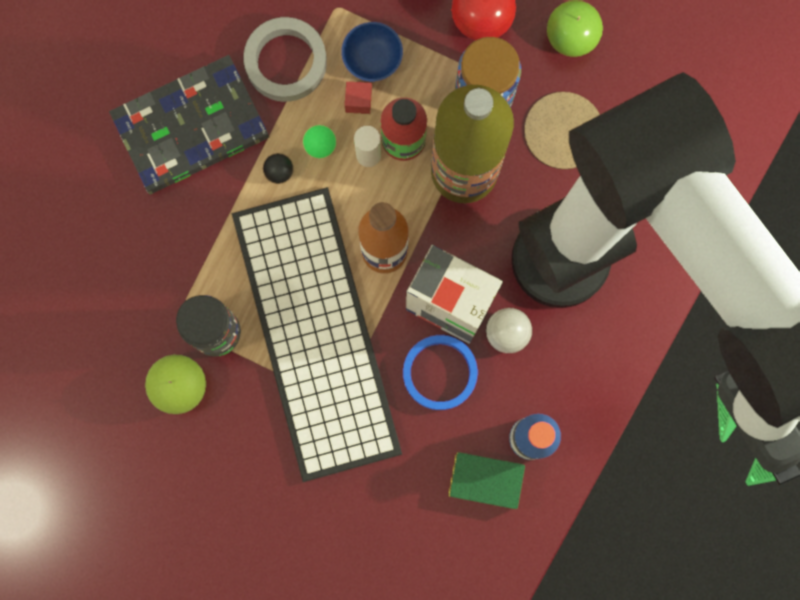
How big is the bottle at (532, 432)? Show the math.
True size ~ 5.3 cm
Endpoints: (525, 417), (545, 457)
Size in pixels = sqrt((545 - 525)**2 + (457 - 417)**2) = 45 px
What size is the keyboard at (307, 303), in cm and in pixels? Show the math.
True size ~ 35.6 cm
Endpoints: (279, 200), (352, 468)
Size in pixels = sqrt((352 - 279)**2 + (468 - 200)**2) = 278 px
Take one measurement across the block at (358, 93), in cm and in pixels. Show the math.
True size ~ 4.0 cm
Endpoints: (357, 113), (359, 82)
Size in pixels = sqrt((359 - 357)**2 + (113 - 82)**2) = 31 px
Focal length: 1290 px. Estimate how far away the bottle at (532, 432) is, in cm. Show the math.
Depth = focal length * true size / size in pixels = 1290 * 5.3 / 45 = 151.9 cm
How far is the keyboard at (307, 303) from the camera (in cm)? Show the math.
Depth = focal length * true size / size in pixels = 1290 * 35.6 / 278 = 165.2 cm
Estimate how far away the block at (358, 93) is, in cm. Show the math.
Depth = focal length * true size / size in pixels = 1290 * 4.0 / 31 = 166.5 cm
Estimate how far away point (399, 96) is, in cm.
170.7
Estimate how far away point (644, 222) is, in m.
1.685
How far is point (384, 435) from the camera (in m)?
1.630
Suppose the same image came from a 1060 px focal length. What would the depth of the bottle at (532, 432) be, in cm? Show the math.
Depth = focal length * true size / size in pixels = 1060 * 5.3 / 45 = 124.8 cm
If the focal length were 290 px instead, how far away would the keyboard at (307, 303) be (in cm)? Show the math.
Depth = focal length * true size / size in pixels = 290 * 35.6 / 278 = 37.1 cm
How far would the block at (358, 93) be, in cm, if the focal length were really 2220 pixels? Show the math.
Depth = focal length * true size / size in pixels = 2220 * 4.0 / 31 = 286.5 cm
